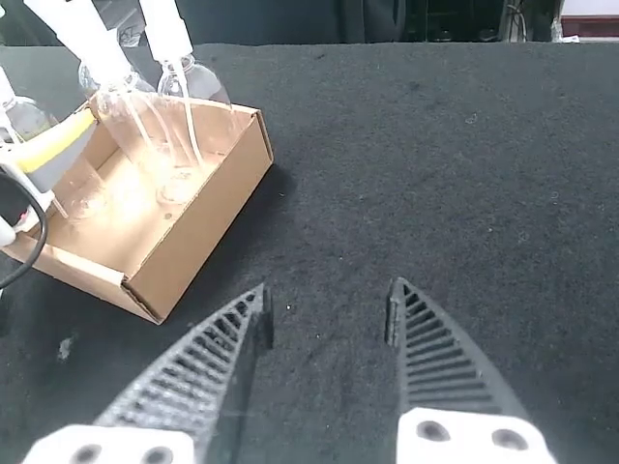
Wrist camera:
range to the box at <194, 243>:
27 cm
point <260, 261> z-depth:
27 cm
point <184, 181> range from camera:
33 cm
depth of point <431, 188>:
29 cm
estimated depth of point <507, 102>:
32 cm
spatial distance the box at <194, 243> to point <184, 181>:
8 cm
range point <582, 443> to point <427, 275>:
10 cm
